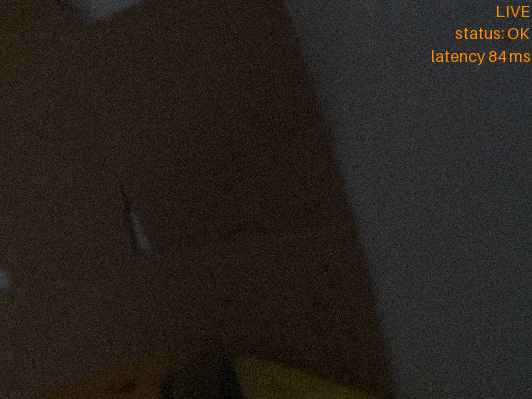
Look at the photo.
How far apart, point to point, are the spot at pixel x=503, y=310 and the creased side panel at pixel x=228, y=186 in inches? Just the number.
1.7
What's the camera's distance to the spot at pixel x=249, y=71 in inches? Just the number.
3.5
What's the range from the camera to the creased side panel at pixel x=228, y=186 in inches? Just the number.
3.7
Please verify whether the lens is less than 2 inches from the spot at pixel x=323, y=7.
No.
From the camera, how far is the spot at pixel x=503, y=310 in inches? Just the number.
3.2
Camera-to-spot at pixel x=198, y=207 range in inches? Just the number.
3.8
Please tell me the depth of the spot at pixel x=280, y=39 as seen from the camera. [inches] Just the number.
3.5
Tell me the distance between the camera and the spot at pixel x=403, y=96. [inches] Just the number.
3.3
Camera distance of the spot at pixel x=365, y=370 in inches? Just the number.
3.5
